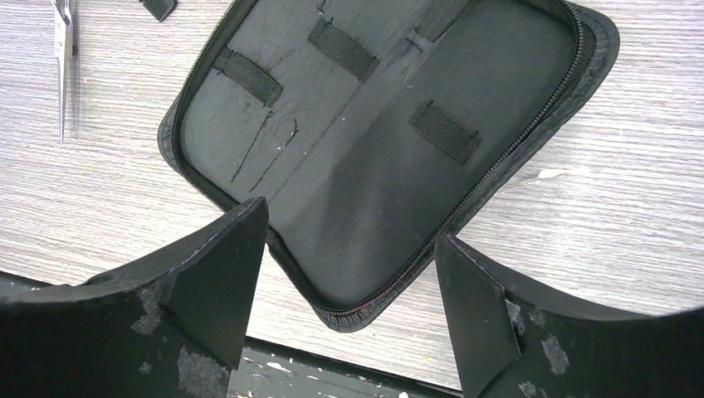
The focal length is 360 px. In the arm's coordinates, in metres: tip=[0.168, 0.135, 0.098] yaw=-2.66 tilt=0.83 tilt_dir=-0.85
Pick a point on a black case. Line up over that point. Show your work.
Black case: pixel (365, 109)
Spot straight below the gripper: (375, 220)
Gap right in the image: about -0.011 m
Gap up in the image: about 0.068 m
Image right, in the arm's axes = (cos(yaw), sin(yaw)) = (cos(-2.66), sin(-2.66)) = (-0.886, -0.463)
Image up, in the arm's axes = (-sin(yaw), cos(yaw)) = (0.463, -0.886)
Move = gap right * image right + gap up * image up = -0.011 * (-0.886, -0.463) + 0.068 * (0.463, -0.886) = (0.041, -0.055) m
Goal = tip + move = (0.168, 0.135) + (0.041, -0.055) = (0.209, 0.080) m
Distance to move = sqrt(0.041^2 + (-0.055)^2) = 0.069 m
Already lined up (within 0.02 m)? 0.069 >= 0.02, so no
